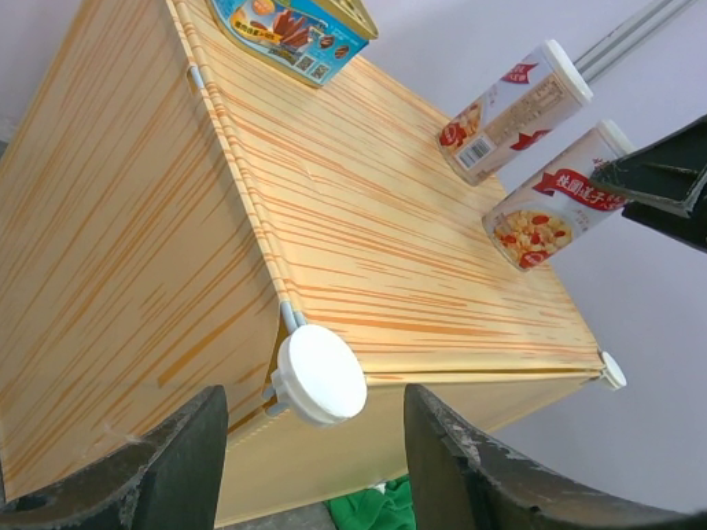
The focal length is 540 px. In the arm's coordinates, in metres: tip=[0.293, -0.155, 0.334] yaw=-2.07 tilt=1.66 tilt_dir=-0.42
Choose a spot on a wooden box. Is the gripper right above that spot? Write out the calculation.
Wooden box: pixel (180, 191)
Spot straight below the gripper: (264, 428)
Offset right in the image: about -0.039 m
Offset up in the image: about 0.127 m
Image right, in the arm's axes = (cos(yaw), sin(yaw)) = (cos(-2.07), sin(-2.07)) = (-0.479, -0.878)
Image up, in the arm's axes = (-sin(yaw), cos(yaw)) = (0.878, -0.479)
Move = offset right * image right + offset up * image up = -0.039 * (-0.479, -0.878) + 0.127 * (0.878, -0.479) = (0.130, -0.027) m
New position = tip + move = (0.293, -0.155) + (0.130, -0.027) = (0.423, -0.182) m
Distance to move = sqrt(0.130^2 + (-0.027)^2) = 0.133 m
Lined up (within 0.02 m)? 0.133 >= 0.02, so no
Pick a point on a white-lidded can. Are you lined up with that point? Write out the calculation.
White-lidded can: pixel (542, 91)
Spot straight below the gripper: (264, 428)
Offset right in the image: about 0.175 m
Offset up in the image: about 0.356 m
Image right, in the arm's axes = (cos(yaw), sin(yaw)) = (cos(-2.07), sin(-2.07)) = (-0.479, -0.878)
Image up, in the arm's axes = (-sin(yaw), cos(yaw)) = (0.878, -0.479)
Move = offset right * image right + offset up * image up = 0.175 * (-0.479, -0.878) + 0.356 * (0.878, -0.479) = (0.229, -0.324) m
New position = tip + move = (0.293, -0.155) + (0.229, -0.324) = (0.522, -0.479) m
Distance to move = sqrt(0.229^2 + (-0.324)^2) = 0.397 m
Lined up (within 0.02 m)? 0.397 >= 0.02, so no
